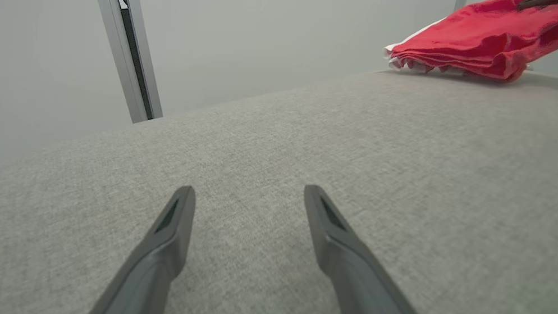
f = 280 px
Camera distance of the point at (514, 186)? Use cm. Close to 14 centimetres.
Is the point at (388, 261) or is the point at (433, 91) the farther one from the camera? The more distant is the point at (433, 91).
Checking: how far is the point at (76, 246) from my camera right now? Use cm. It's 10 centimetres away.
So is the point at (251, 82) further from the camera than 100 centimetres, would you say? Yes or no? No.
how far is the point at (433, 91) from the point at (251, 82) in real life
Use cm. Roughly 48 centimetres in a straight line.
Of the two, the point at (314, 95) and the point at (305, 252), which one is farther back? The point at (314, 95) is further.
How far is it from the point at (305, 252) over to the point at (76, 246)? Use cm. Best guess: 9 centimetres.
